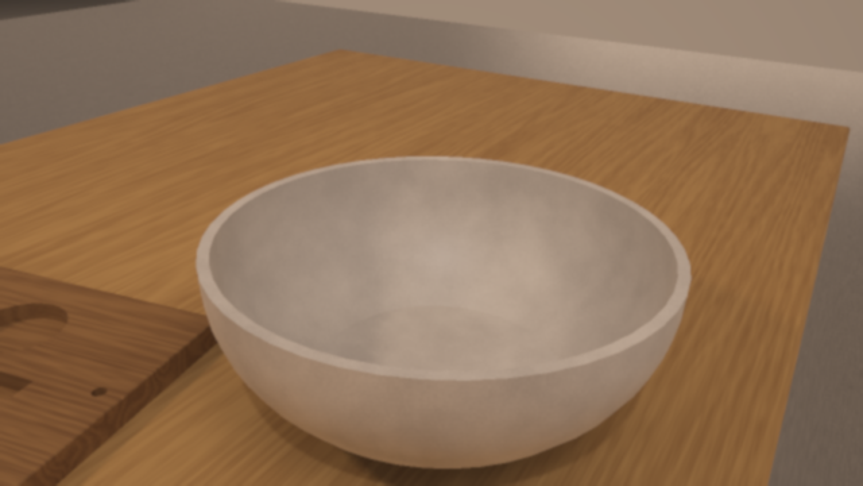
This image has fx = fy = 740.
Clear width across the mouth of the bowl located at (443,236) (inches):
7.2
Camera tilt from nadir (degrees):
64
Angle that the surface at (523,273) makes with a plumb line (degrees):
43
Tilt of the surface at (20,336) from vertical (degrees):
90
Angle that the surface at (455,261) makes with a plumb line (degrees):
43
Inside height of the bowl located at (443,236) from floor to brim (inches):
2.6
